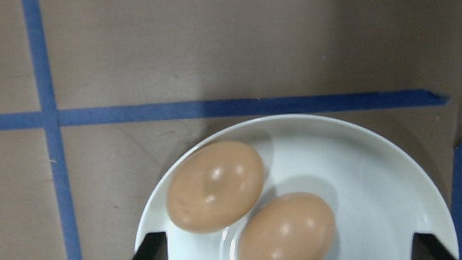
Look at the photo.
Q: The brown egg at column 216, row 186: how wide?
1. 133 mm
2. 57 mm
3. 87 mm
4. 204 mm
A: 2
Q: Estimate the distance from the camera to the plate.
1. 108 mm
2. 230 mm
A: 2
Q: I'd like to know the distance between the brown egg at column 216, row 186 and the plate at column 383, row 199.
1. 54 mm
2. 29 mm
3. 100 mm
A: 3
